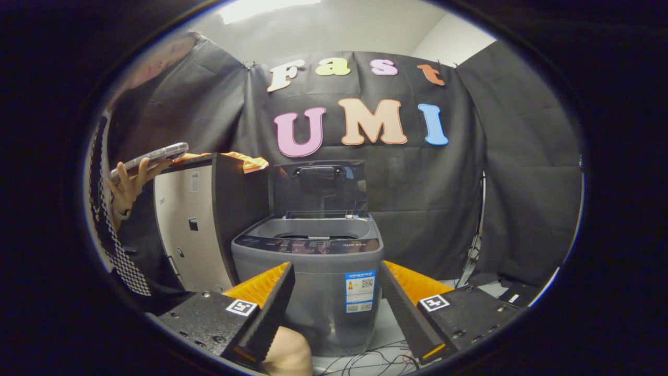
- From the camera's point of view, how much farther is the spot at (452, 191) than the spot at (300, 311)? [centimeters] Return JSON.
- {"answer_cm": 48.9}
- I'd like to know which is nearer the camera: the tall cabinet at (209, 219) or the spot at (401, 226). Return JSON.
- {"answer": "tall cabinet at (209, 219)"}
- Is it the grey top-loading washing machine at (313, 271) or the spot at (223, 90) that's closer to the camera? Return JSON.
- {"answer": "grey top-loading washing machine at (313, 271)"}
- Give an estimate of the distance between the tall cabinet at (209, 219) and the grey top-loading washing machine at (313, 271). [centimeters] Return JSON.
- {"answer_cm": 33.0}
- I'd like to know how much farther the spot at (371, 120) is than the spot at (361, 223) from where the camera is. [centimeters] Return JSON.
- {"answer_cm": 21.3}
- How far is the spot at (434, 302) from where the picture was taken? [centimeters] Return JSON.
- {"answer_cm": 6.3}
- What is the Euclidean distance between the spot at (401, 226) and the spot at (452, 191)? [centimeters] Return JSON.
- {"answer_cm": 41.8}
